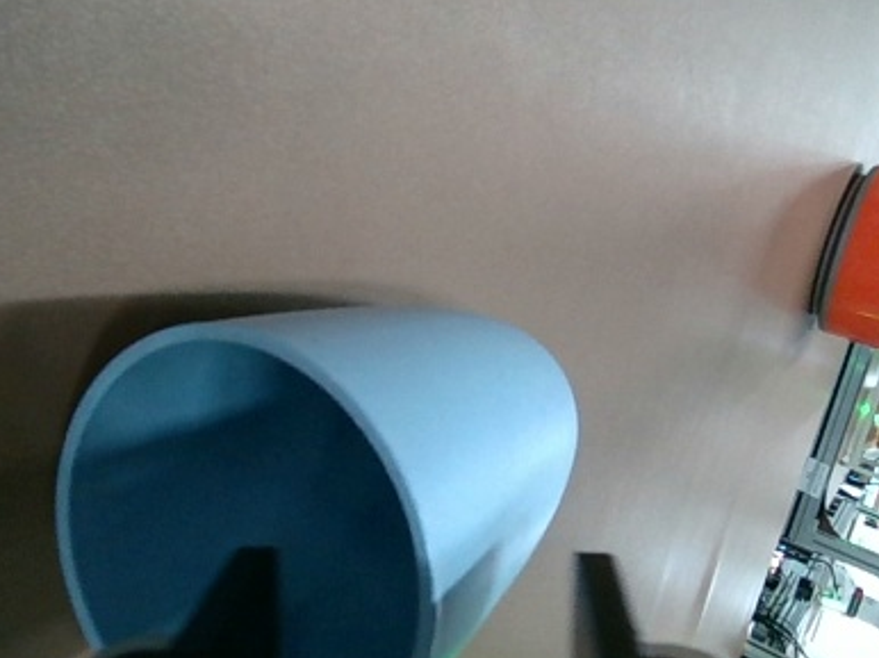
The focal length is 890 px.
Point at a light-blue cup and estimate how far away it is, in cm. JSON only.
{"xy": [390, 445], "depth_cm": 13.7}
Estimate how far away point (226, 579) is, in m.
0.14
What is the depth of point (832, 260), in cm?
87.5
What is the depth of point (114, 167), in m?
0.15
